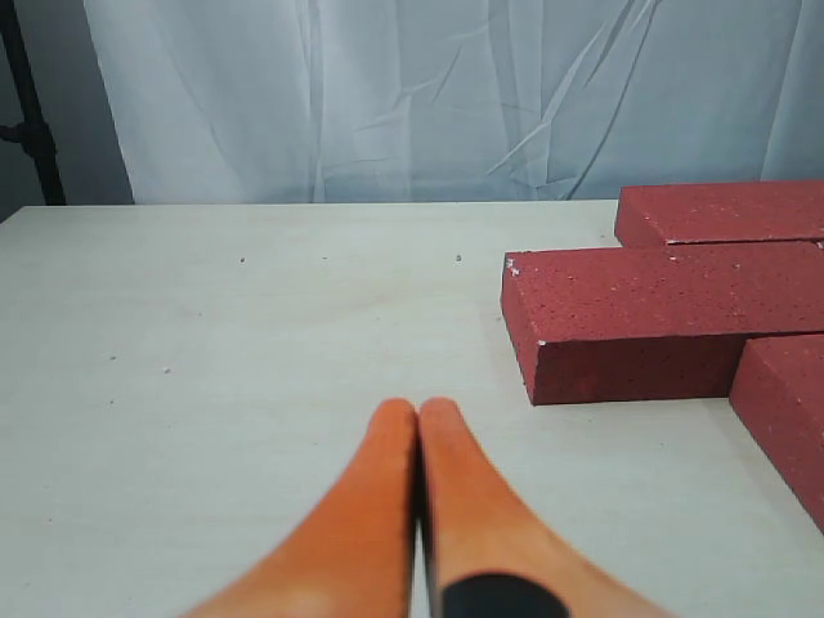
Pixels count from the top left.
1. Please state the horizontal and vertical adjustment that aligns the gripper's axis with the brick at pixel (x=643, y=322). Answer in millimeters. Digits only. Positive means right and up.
144, -92
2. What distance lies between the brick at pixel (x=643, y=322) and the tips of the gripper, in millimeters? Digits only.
313
